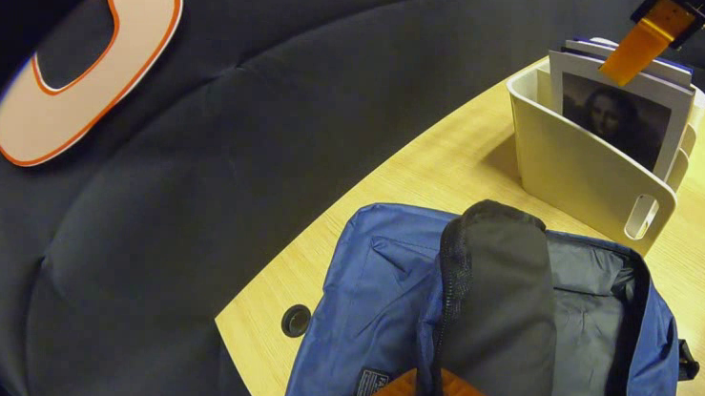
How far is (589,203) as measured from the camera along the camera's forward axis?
0.292m

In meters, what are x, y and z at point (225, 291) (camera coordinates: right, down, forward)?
(-0.223, 0.166, 0.468)

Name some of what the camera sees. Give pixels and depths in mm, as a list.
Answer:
- blue cloth schoolbag (372,303): 287 mm
- pale wood-grain table (420,178): 513 mm

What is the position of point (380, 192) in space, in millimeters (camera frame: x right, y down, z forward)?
(47, -12, 528)

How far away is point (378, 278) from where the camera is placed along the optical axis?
30.3cm

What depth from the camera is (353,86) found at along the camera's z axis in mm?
430

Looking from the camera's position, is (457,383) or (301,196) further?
(301,196)

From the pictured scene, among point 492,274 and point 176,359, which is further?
point 176,359

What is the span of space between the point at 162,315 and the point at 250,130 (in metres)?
0.330

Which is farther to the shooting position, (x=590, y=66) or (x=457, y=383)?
(x=590, y=66)

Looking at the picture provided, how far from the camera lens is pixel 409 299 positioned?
10.91 inches

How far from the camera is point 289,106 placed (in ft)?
1.260

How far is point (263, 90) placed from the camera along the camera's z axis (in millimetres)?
346

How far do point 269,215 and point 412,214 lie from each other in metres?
0.233

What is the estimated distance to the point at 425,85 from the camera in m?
0.519

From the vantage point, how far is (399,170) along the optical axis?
54.7cm

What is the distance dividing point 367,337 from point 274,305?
0.781 ft

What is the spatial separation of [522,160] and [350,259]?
270 mm
